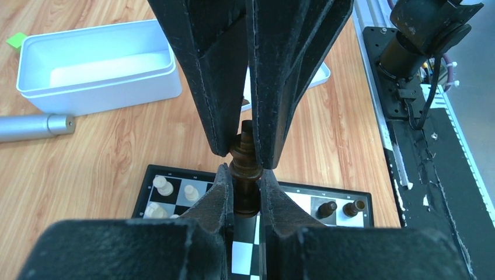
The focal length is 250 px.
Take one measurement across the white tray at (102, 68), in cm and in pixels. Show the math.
True span ≈ 11.9 cm
Edge pixels: (90, 27), (102, 111)
Apparent span = √((102 - 90)² + (111 - 27)²) = 85 px
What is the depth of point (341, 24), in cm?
10.5
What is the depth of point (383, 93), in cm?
40.2
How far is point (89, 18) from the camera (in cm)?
44.5
